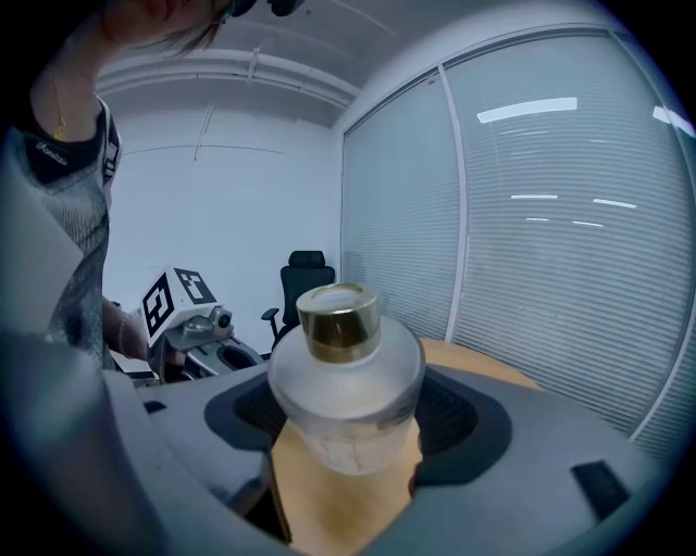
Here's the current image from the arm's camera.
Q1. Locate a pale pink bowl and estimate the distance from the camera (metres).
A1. I can't tell, because I don't see any pale pink bowl.

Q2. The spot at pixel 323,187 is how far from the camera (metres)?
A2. Depth: 1.60 m.

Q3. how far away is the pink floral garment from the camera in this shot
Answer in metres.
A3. There isn't a pink floral garment in this view.

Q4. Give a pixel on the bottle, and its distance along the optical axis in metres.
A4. 345,375, 0.06 m

